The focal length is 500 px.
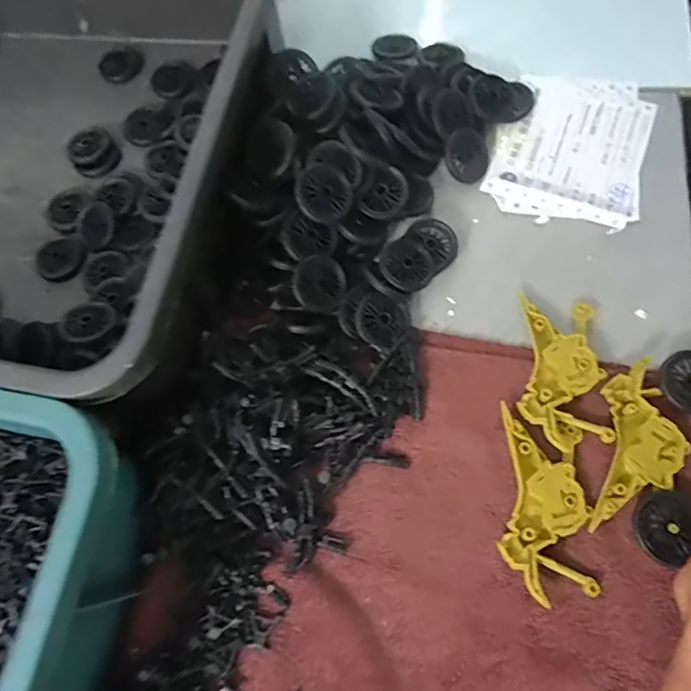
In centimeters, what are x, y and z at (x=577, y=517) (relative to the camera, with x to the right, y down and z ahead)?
(13.0, 9.6, 28.2)

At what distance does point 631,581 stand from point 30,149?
55.2 cm

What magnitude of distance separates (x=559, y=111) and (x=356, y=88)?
0.539 ft

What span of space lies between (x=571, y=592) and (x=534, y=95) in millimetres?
356

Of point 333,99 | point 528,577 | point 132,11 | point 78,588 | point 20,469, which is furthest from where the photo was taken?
point 132,11

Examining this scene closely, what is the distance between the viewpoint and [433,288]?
0.351 meters

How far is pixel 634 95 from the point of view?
389 mm

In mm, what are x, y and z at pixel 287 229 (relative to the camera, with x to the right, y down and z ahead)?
(-38, -76, 331)

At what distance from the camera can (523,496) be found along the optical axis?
11.36 inches

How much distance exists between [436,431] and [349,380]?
0.211ft

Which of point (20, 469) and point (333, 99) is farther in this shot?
point (333, 99)

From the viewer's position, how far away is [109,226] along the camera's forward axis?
0.385 metres

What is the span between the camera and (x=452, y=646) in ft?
0.897

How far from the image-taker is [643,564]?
27.7 cm

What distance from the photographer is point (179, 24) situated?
0.455 meters

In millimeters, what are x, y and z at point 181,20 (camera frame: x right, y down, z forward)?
(-147, -291, 452)

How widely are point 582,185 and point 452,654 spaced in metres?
0.319

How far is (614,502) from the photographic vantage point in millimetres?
282

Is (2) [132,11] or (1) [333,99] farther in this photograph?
(2) [132,11]

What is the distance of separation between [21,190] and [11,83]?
0.429ft

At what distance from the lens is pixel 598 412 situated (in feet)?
1.006

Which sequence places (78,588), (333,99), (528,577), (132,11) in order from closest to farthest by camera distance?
(78,588)
(528,577)
(333,99)
(132,11)

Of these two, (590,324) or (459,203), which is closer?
(590,324)
